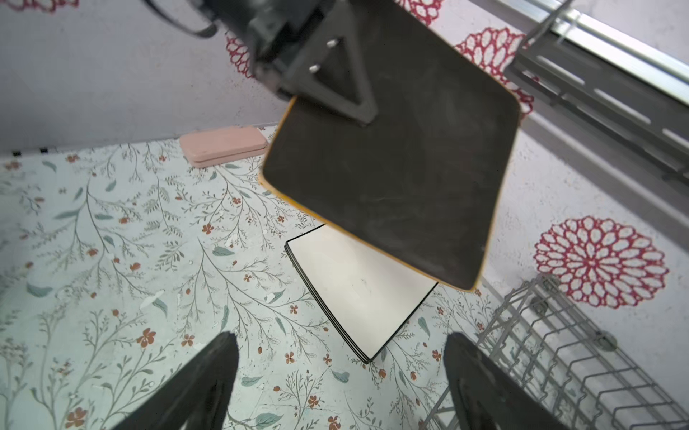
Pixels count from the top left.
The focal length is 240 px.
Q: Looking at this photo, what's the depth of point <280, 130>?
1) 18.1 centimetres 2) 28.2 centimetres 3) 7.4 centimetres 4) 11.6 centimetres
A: 1
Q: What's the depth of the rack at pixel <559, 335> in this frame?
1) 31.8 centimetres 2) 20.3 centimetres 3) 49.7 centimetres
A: 3
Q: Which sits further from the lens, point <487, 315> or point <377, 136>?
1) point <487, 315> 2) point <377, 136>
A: 1
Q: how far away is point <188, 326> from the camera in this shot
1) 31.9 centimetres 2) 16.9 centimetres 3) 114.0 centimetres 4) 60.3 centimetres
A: 1
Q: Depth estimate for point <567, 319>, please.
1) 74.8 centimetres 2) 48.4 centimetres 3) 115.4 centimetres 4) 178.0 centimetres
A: 2
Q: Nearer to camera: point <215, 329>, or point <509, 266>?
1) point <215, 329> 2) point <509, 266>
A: 1
